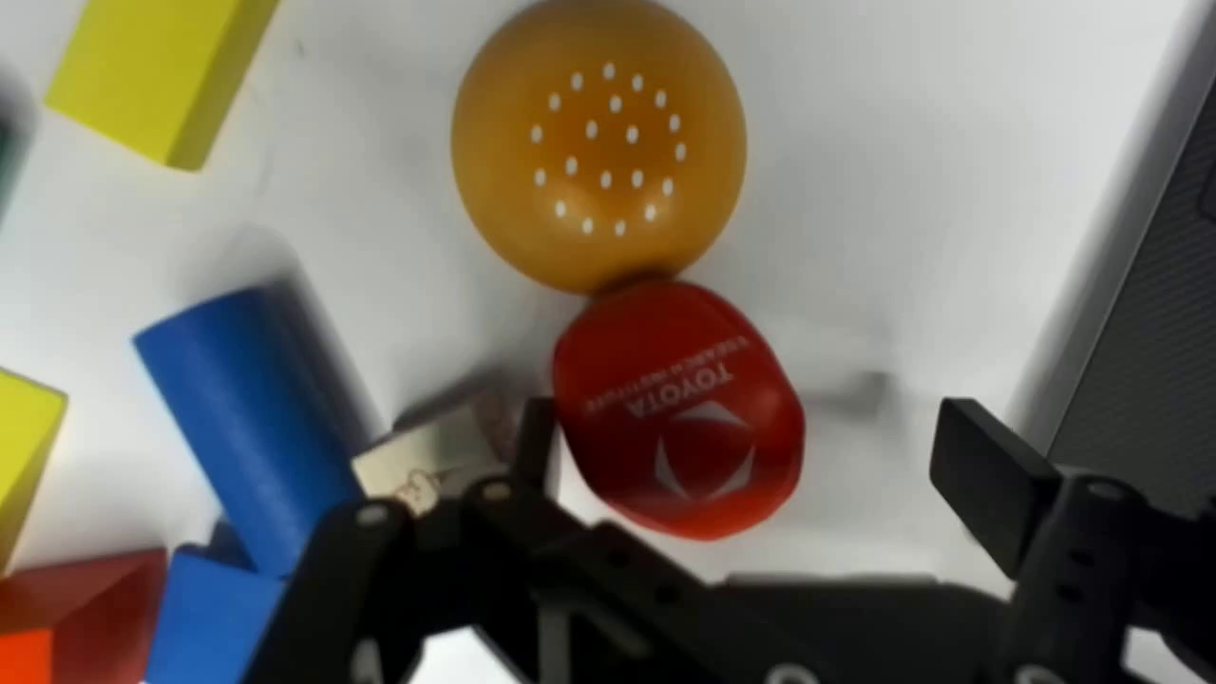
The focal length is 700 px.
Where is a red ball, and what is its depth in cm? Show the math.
Position in the image: (679, 408)
Edges: (610, 290), (741, 531)
Span in the image = √((741 − 610)² + (531 − 290)²) = 274 px
Real span ≈ 6.0 cm
Depth = focal length × real span ÷ span in the image = 700 × 6.0 ÷ 274 = 15.3 cm
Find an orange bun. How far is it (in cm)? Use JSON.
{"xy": [598, 143], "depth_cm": 14.8}
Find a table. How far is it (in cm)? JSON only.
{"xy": [903, 191], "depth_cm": 18.1}
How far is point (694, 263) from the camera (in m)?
0.180
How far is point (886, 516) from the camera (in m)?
0.194
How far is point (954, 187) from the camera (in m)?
0.181
